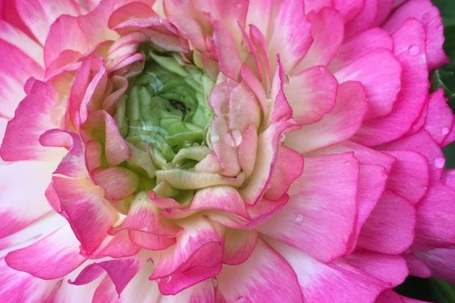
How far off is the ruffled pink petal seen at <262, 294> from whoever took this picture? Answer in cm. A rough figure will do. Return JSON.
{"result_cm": 16}
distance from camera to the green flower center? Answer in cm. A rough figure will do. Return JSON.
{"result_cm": 17}
